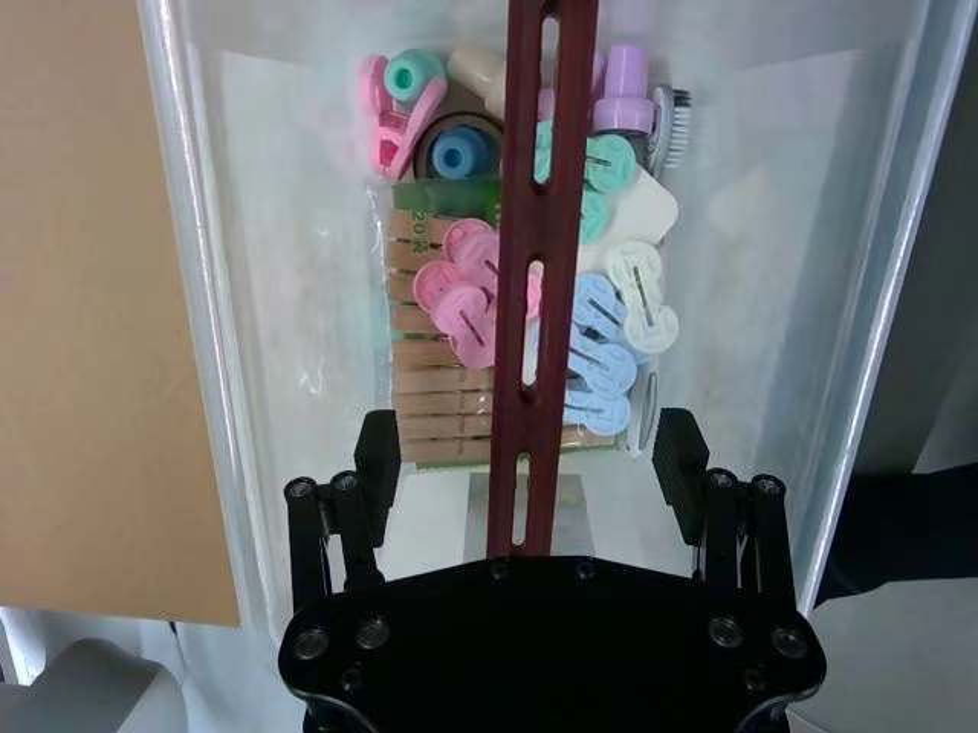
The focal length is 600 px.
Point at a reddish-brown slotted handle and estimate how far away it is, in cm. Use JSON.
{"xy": [541, 214], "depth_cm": 15.1}
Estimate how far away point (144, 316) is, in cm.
38.0
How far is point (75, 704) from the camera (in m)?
0.481
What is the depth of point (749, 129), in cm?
28.5
